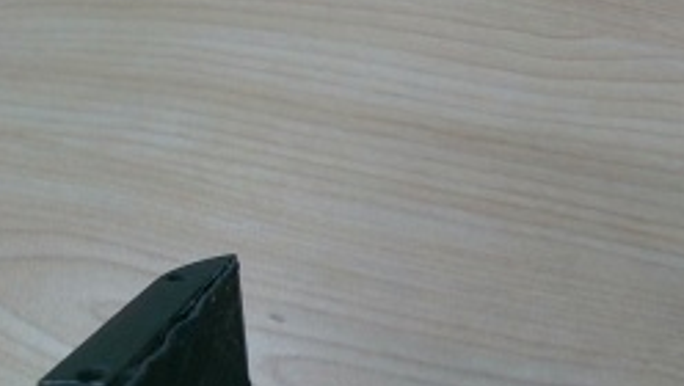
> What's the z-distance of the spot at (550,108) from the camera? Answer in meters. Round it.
That's 0.17 meters.
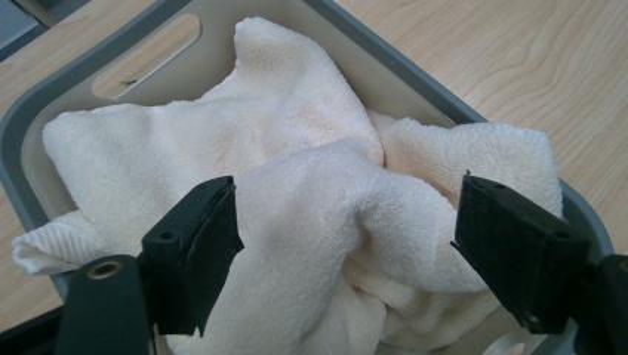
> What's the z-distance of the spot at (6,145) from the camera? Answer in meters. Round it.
That's 0.17 meters.
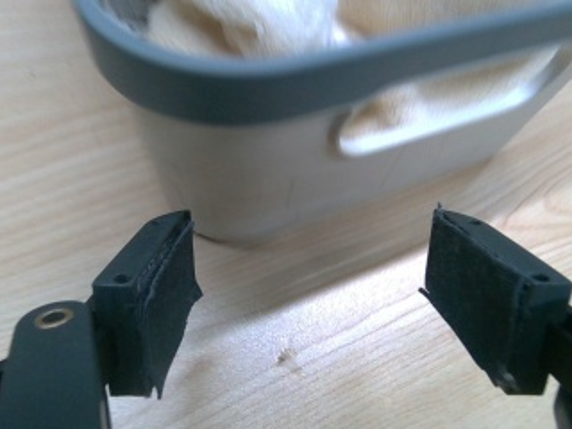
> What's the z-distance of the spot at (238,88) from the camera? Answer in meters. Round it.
That's 0.08 meters.
